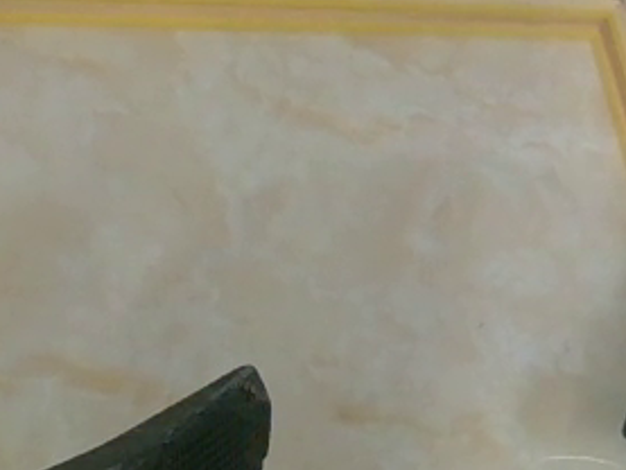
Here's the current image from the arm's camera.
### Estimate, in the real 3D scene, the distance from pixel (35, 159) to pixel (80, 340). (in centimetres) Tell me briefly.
Going straight from pixel (35, 159) to pixel (80, 340) covers 8 centimetres.

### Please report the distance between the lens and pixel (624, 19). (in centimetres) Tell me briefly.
The distance from the camera to pixel (624, 19) is 50 centimetres.

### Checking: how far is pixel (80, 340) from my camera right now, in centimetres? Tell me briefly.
The distance from the camera to pixel (80, 340) is 39 centimetres.

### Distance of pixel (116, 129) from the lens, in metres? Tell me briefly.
Relative to the camera, pixel (116, 129) sits at a depth of 0.43 metres.

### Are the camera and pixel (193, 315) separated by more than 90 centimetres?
No

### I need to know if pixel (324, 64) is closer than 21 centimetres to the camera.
No

